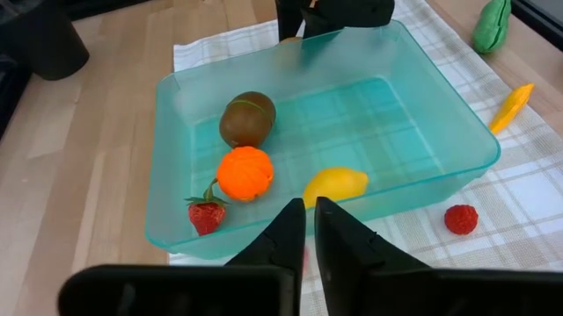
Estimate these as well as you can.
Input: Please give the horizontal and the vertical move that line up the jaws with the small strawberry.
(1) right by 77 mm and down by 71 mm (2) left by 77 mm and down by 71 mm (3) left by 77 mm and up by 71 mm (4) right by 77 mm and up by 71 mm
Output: 2
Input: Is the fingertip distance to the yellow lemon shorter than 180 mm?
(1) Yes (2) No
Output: 1
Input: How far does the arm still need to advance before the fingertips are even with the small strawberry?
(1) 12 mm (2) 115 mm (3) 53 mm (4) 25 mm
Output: 2
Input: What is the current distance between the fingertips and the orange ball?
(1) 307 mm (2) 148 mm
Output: 2
